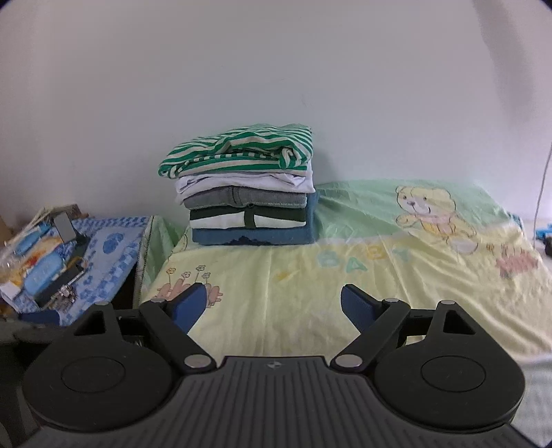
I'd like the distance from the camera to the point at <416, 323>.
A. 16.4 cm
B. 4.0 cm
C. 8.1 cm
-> C. 8.1 cm
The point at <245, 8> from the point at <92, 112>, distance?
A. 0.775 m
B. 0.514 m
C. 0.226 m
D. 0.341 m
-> B. 0.514 m
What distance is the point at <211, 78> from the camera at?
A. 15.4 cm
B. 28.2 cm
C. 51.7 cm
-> C. 51.7 cm
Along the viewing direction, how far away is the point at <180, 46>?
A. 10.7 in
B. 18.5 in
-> B. 18.5 in
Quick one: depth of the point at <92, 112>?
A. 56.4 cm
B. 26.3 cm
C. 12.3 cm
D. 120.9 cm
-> A. 56.4 cm
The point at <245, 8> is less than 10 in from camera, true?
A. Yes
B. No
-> B. No
